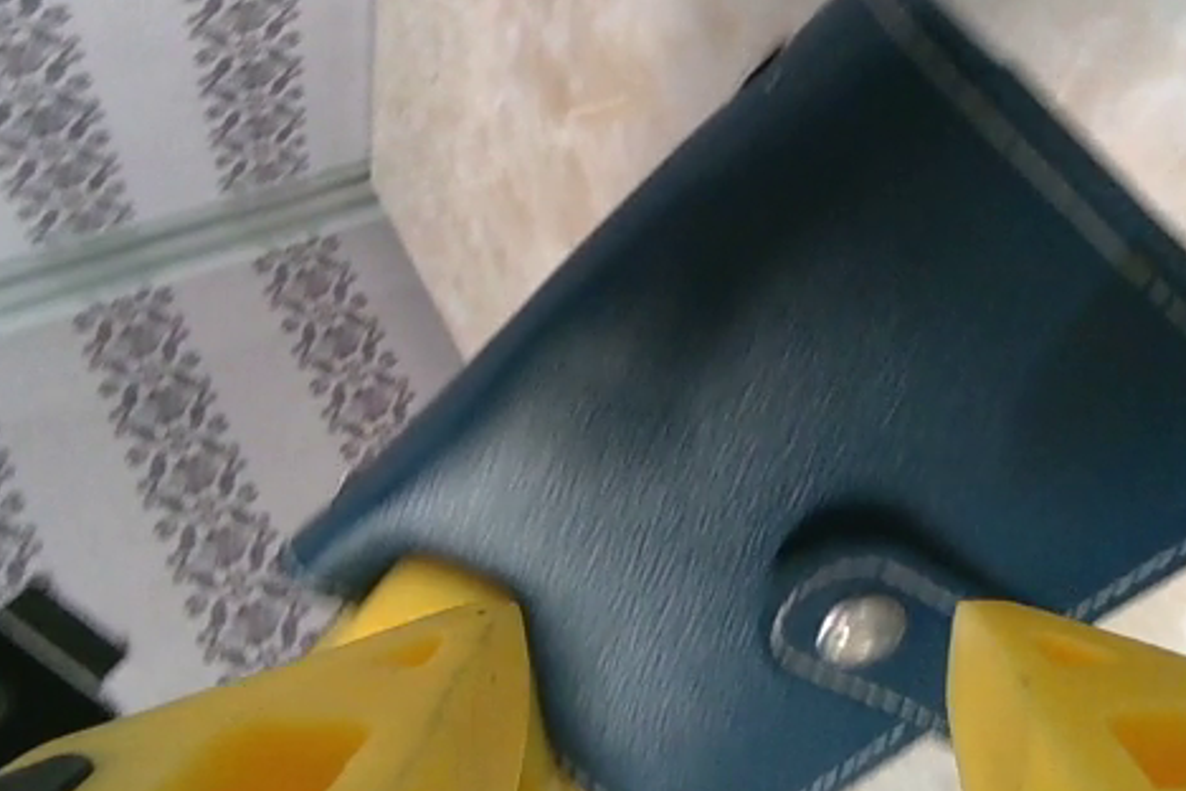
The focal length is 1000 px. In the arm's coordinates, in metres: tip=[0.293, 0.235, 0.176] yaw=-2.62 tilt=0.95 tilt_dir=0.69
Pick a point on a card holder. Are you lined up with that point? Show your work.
Card holder: pixel (835, 417)
Spot straight below the gripper: (965, 503)
Error right in the image ≈ -0.012 m
Error up in the image ≈ 0.009 m
Image right, in the arm's axes = (cos(yaw), sin(yaw)) = (cos(-2.62), sin(-2.62)) = (-0.867, -0.498)
Image up, in the arm's axes = (-sin(yaw), cos(yaw)) = (0.498, -0.867)
Move = error right × image right + error up × image up = -0.012 × (-0.867, -0.498) + 0.009 × (0.498, -0.867) = (0.015, -0.002) m
Target = tip + move = (0.293, 0.235) + (0.015, -0.002) = (0.308, 0.233) m
Distance to move = √(0.015² + (-0.002)²) = 0.015 m
Lined up (within 0.02 m)? 0.015 < 0.02, so yes
